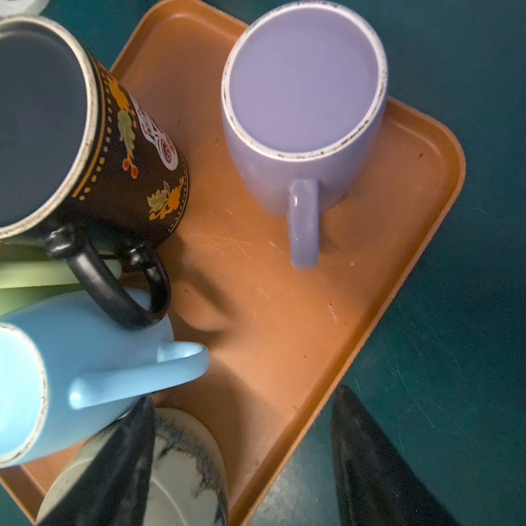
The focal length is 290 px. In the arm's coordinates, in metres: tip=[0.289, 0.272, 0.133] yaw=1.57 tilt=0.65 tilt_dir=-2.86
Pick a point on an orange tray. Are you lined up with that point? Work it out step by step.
Orange tray: at (283, 324)
Spot straight below the gripper: (263, 349)
Error right in the picture ≈ 0.015 m
Error up in the picture ≈ 0.017 m
Picture right, in the arm's axes = (cos(yaw), sin(yaw)) = (cos(1.57), sin(1.57)) = (0.001, 1.000)
Picture up, in the arm's axes = (-sin(yaw), cos(yaw)) = (-1.000, 0.001)
Move = error right × picture right + error up × picture up = 0.015 × (0.001, 1.000) + 0.017 × (-1.000, 0.001) = (-0.017, 0.015) m
Goal = tip + move = (0.289, 0.272) + (-0.017, 0.015) = (0.272, 0.287) m
Distance to move = √((-0.017)² + 0.015²) = 0.023 m
Lined up (within 0.02 m)? 0.023 ≥ 0.02, so no
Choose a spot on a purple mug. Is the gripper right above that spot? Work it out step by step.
Purple mug: at (303, 88)
Spot straight below the gripper: (263, 349)
Error right in the picture ≈ 0.029 m
Error up in the picture ≈ 0.121 m
Picture right, in the arm's axes = (cos(yaw), sin(yaw)) = (cos(1.57), sin(1.57)) = (0.001, 1.000)
Picture up, in the arm's axes = (-sin(yaw), cos(yaw)) = (-1.000, 0.001)
Move = error right × picture right + error up × picture up = 0.029 × (0.001, 1.000) + 0.121 × (-1.000, 0.001) = (-0.121, 0.029) m
Goal = tip + move = (0.289, 0.272) + (-0.121, 0.029) = (0.168, 0.301) m
Distance to move = √((-0.121)² + 0.029²) = 0.124 m
Lined up (within 0.02 m)? 0.124 ≥ 0.02, so no
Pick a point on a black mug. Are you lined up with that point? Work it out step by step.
Black mug: at (49, 165)
Spot straight below the gripper: (263, 349)
Error right in the picture ≈ -0.084 m
Error up in the picture ≈ 0.089 m
Picture right, in the arm's axes = (cos(yaw), sin(yaw)) = (cos(1.57), sin(1.57)) = (0.001, 1.000)
Picture up, in the arm's axes = (-sin(yaw), cos(yaw)) = (-1.000, 0.001)
Move = error right × picture right + error up × picture up = -0.084 × (0.001, 1.000) + 0.089 × (-1.000, 0.001) = (-0.089, -0.084) m
Goal = tip + move = (0.289, 0.272) + (-0.089, -0.084) = (0.200, 0.188) m
Distance to move = √((-0.089)² + (-0.084)²) = 0.122 m
Lined up (within 0.02 m)? 0.122 ≥ 0.02, so no
